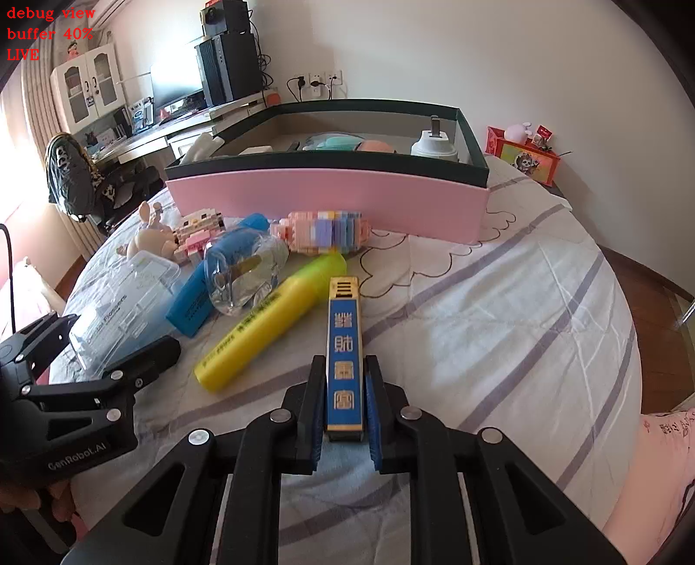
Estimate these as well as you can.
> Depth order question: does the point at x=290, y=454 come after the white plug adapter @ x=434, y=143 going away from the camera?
no
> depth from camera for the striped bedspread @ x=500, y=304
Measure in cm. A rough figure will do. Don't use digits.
thirteen centimetres
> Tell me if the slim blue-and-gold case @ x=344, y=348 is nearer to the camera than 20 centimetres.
yes
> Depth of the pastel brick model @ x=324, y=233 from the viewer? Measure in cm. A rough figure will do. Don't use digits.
fourteen centimetres
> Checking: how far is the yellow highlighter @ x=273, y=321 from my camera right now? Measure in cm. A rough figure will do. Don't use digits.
twelve centimetres
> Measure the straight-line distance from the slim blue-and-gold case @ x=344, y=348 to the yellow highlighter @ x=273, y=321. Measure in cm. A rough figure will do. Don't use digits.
four centimetres
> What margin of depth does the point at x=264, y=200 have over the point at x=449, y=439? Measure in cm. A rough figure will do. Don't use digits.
thirteen centimetres
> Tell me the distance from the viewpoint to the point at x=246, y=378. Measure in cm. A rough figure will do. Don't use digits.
twelve centimetres
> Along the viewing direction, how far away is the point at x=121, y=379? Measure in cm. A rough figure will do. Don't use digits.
nine centimetres
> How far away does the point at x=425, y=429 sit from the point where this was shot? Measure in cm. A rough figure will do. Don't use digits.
seven centimetres
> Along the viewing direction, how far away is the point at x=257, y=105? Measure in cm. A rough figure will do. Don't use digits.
one hundred one centimetres
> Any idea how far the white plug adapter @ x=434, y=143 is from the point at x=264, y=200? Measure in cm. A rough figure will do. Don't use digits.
fourteen centimetres
